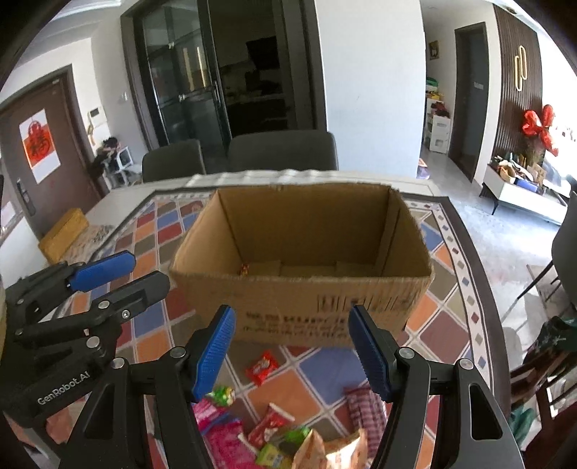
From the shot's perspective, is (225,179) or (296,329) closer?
(296,329)

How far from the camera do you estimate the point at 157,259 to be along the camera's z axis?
1.394ft

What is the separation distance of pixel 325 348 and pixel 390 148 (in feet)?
4.303

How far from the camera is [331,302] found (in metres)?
0.172

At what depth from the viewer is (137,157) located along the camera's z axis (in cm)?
162.2

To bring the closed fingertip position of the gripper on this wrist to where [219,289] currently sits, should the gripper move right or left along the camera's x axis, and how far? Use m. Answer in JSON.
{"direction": "left", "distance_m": 0.062}

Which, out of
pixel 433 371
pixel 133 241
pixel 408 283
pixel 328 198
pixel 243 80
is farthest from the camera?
pixel 243 80

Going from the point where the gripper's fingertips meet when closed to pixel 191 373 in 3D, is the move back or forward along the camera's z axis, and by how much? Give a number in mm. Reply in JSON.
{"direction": "back", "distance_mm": 63}

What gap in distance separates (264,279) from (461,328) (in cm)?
29.6

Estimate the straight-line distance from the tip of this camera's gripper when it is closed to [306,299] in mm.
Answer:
45

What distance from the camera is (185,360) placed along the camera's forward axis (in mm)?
71

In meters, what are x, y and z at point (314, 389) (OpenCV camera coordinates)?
(0.027, 0.167, 0.224)

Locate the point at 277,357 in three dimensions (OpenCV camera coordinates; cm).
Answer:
(-1.8, 13.9, 26.0)

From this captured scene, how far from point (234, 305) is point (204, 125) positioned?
1.732 m

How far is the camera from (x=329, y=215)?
28.6cm

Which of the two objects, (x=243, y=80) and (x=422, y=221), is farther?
(x=243, y=80)

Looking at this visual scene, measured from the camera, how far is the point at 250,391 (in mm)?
228

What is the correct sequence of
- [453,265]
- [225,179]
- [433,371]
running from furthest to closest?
[225,179] → [453,265] → [433,371]

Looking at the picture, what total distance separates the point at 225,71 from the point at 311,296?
12.791ft

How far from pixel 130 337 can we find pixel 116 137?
221.9cm

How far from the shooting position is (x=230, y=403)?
0.206 m

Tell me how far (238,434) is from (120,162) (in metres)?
2.273

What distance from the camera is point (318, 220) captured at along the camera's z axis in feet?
0.960

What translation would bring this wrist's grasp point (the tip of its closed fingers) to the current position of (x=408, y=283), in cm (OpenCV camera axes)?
(8.4, -1.1, 1.7)

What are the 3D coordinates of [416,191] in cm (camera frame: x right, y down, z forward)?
(33.3, -15.1, 51.3)

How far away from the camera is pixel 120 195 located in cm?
78.5
